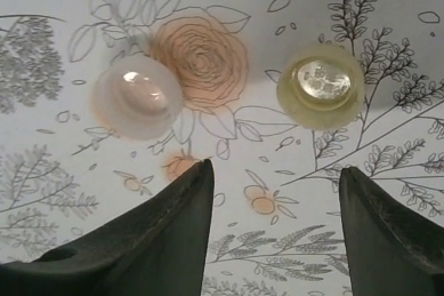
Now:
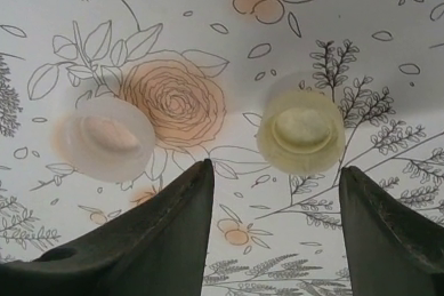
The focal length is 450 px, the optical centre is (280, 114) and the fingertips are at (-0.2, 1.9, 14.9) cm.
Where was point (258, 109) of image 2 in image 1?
[280, 66]
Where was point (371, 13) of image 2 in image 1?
out of view
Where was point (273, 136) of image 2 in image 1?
[295, 94]
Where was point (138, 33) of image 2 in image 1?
out of view
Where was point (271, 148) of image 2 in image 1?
[293, 105]
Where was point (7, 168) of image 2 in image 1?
[51, 132]
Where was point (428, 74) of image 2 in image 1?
out of view
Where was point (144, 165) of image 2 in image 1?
[173, 127]
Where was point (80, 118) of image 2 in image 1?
[114, 79]
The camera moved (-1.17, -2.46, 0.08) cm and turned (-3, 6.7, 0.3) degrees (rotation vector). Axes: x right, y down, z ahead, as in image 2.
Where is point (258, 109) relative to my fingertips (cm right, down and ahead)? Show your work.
Same point in image 1: (280, 66)
Lens distortion: small
With the camera's turn undone = (280, 66) rotated by (3, -6.7, -0.3) degrees = (227, 42)
Parallax in y = 42 - 109 = -67 px
Pixels from centre = 42 - 114 = -72 px
Depth = (focal length * move down - pixels from centre * move ahead) / parallax = (450 * (-2.46) - (-72) * 0.08) / (-67) = (-1107 - (-5.76)) / (-67) = -1101.24 / (-67) = 16.4 cm
Right of the camera = (x - centre x) * depth / focal length = (258 - 280) * 16.4 / 450 = -0.8 cm
Down from the camera = (y - centre y) * depth / focal length = (109 - 114) * 16.4 / 450 = -0.2 cm
Offset = (right, down, depth) - fingertips = (-0.8, -0.2, 16.4) - (-0.2, 1.9, 14.9) = (-0.6, -2.1, 1.5) cm
Between the fingers? no
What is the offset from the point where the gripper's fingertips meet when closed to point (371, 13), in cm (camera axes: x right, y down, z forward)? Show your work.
Same point in image 1: out of view, so can't triangulate
Estimated depth: about 13.9 cm
Right of the camera = (x - centre x) * depth / focal length = (371 - 280) * 13.9 / 450 = 2.8 cm
Down from the camera = (y - centre y) * depth / focal length = (13 - 114) * 13.9 / 450 = -3.1 cm
Offset = (right, down, depth) - fingertips = (2.8, -3.1, 13.9) - (-0.2, 1.9, 14.9) = (3.0, -5.0, -1.0) cm
Between the fingers? no
